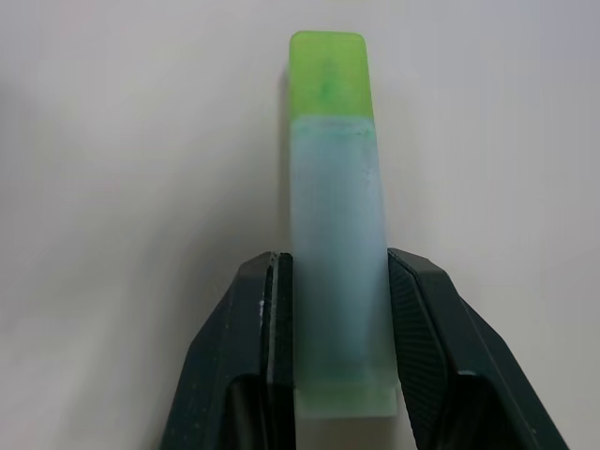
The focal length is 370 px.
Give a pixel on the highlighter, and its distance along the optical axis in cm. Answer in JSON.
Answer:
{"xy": [336, 215], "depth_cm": 9.0}

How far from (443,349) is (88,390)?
0.085 meters

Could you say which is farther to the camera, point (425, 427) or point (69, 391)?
point (69, 391)

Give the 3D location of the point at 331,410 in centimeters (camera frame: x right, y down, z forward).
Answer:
(0.8, 4.0, 8.0)

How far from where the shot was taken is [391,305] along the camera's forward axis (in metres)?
0.083

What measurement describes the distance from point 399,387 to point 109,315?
7.6 centimetres

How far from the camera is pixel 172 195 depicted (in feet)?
0.369

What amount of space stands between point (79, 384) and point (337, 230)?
75mm

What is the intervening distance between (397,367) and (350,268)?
0.92 inches

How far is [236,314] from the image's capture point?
0.065m

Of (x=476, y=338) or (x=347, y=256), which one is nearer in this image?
(x=476, y=338)

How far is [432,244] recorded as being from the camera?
11.2cm

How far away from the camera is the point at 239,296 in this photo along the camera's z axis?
0.068 metres

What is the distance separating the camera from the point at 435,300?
0.222 ft

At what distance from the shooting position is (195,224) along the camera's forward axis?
11.0 centimetres

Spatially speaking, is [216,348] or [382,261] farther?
[382,261]

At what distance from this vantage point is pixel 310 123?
0.098 metres

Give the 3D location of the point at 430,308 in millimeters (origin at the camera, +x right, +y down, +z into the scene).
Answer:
(24, 15, 67)
